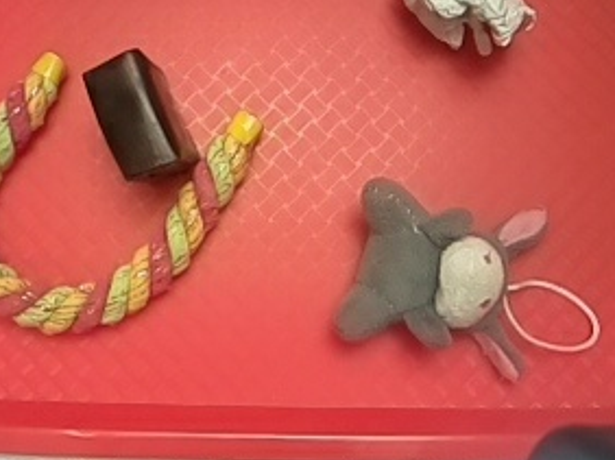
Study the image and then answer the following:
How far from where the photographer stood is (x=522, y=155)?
0.299 m

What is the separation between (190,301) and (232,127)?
6.9cm

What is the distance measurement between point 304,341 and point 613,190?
0.456ft

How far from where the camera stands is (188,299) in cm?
27.8

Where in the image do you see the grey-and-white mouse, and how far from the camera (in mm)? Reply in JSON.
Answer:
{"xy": [439, 277], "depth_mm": 260}

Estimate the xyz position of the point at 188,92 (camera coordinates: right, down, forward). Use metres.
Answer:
(-0.047, -0.055, 0.287)

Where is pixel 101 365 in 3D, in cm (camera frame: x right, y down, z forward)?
(-7.9, 5.3, 27.2)

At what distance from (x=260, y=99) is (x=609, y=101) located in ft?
0.469

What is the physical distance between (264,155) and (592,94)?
13.7cm

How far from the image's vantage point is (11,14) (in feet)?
0.928

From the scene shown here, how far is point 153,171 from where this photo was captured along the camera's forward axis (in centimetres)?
24.5

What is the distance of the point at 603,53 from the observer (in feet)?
1.011

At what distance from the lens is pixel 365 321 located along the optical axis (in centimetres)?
26.2

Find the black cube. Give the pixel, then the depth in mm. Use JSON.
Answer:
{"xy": [136, 110], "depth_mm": 241}

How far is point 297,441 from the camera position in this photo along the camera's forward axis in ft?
0.862

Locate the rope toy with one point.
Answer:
(59, 308)

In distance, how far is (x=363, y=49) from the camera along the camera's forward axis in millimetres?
297
